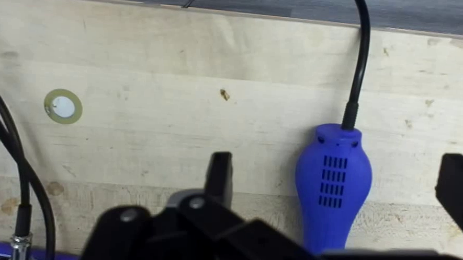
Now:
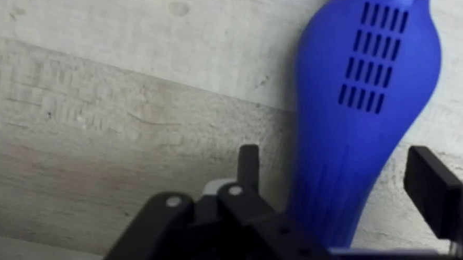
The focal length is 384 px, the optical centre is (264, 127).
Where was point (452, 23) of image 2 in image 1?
[383, 135]
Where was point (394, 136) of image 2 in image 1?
[352, 215]
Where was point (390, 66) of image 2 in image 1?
[342, 185]
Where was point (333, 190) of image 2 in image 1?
[324, 245]
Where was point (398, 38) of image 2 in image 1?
[344, 171]
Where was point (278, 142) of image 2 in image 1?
[294, 213]
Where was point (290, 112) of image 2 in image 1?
[298, 196]
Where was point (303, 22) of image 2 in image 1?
[296, 150]
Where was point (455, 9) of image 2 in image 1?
[384, 127]
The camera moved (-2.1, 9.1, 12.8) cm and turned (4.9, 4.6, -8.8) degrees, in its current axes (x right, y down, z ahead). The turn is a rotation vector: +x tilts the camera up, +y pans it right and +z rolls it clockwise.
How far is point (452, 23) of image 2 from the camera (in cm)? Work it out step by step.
Match in image 1: (383, 135)
Lens distortion: small
Without the rotation = (383, 135) rotated by (-4.9, -4.6, 8.8) degrees = (346, 183)
Shift in y = 183 - 23 = 160 px
Pixels from centre = 183 - 127 = 56 px
Depth = (focal length × move down - pixels from centre × move ahead) / shift = (384 × 9.1 - 56 × 12.8) / 160 = (3494.4 - 716.8) / 160 = 2777.6 / 160 = 17.4 cm
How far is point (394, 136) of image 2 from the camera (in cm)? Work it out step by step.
Match in image 1: (352, 215)
Lens distortion: small
Without the rotation = (352, 215) rotated by (-4.9, -4.6, 8.8) degrees = (305, 259)
Shift in y = 259 - 136 = 123 px
Pixels from centre = 259 - 127 = 132 px
Depth = (focal length × move down - pixels from centre × move ahead) / shift = (384 × 9.1 - 132 × 12.8) / 123 = (3494.4 - 1689.6) / 123 = 1804.8 / 123 = 14.7 cm
